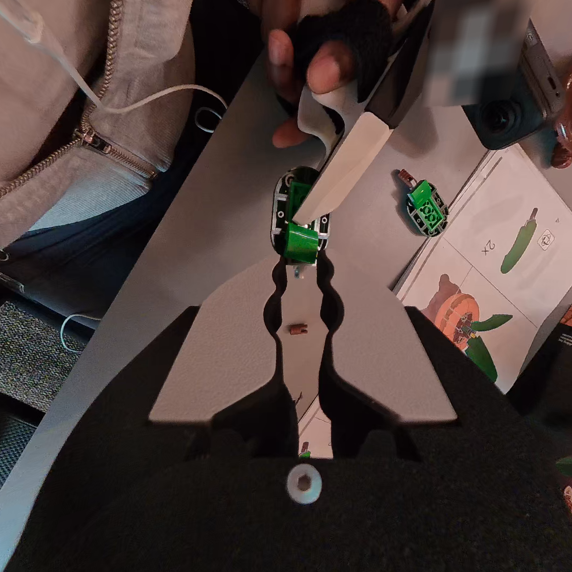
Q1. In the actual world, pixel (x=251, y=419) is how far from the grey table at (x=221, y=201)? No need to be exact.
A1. Approximately 0.17 m

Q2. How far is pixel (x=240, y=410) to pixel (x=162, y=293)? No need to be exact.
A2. Approximately 0.17 m

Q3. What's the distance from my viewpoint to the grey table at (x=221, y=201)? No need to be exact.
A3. Approximately 0.21 m

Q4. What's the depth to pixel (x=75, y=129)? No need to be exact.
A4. Approximately 0.16 m

